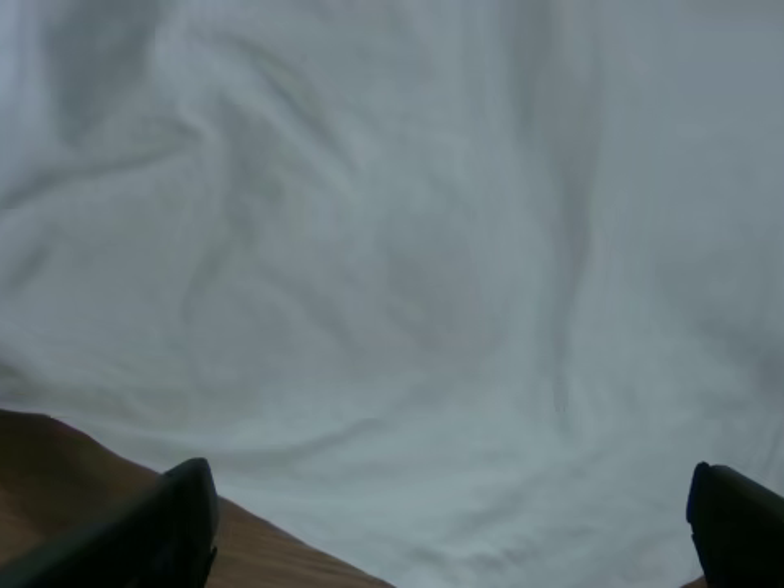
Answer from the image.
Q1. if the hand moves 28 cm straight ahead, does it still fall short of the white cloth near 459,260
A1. nope

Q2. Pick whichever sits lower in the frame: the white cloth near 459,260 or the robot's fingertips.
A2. the robot's fingertips

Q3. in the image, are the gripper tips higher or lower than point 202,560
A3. higher

